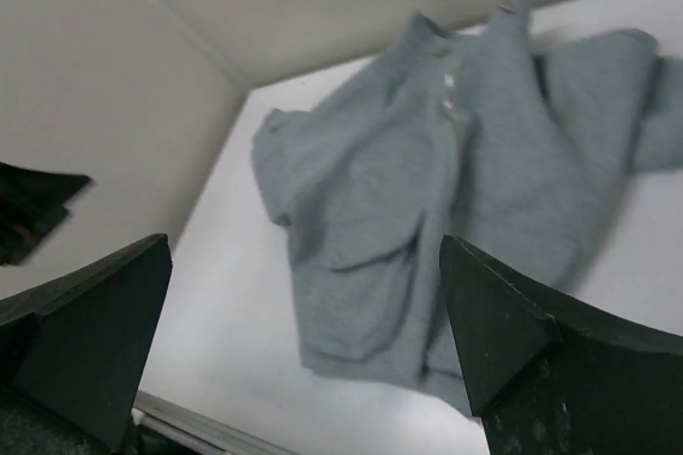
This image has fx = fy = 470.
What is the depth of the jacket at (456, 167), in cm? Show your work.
Actual span ≈ 51.9 cm
Endpoints: (299, 342), (569, 43)
Span in pixels = sqrt((569 - 299)^2 + (342 - 43)^2) = 403 px
Depth = focal length * actual span / span in pixels = 470 * 51.9 / 403 = 60.5 cm
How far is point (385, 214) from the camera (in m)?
0.633
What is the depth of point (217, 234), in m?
0.890
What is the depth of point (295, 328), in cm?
66.0
